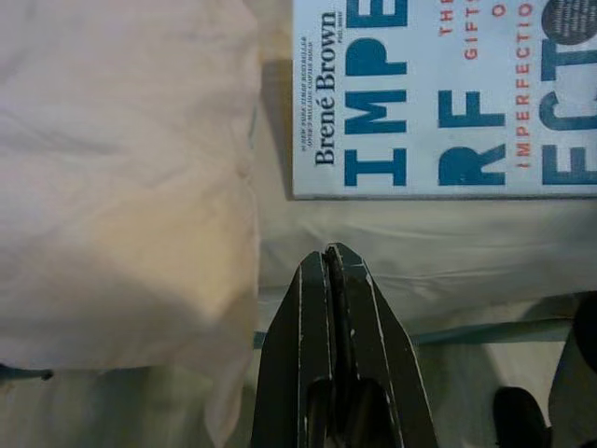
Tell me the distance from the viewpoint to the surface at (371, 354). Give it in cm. 6.8cm
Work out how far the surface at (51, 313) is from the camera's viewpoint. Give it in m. 0.161m
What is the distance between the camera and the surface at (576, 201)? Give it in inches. 9.2in
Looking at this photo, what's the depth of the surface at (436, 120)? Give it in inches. 9.5in
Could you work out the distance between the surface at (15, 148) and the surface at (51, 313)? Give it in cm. 6.8cm
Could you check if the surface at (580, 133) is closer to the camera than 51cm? Yes
